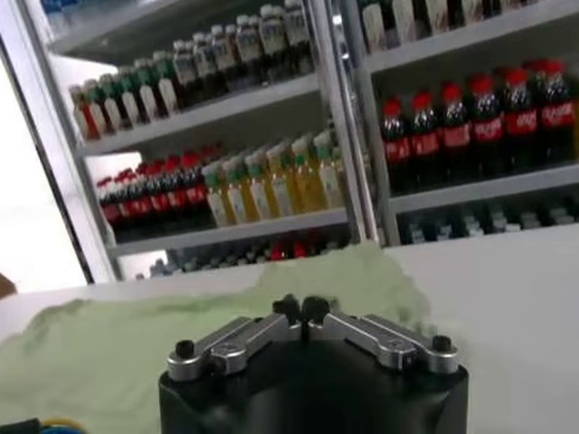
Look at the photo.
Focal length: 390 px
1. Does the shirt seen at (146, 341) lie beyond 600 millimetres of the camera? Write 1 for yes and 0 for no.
0
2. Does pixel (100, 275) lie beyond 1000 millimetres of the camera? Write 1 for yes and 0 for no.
1
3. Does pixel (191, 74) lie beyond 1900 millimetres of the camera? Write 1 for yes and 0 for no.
0
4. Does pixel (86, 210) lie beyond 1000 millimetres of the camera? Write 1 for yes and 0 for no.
1
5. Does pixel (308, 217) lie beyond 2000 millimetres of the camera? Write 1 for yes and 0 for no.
0
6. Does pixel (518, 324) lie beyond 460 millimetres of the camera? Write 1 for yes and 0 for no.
0
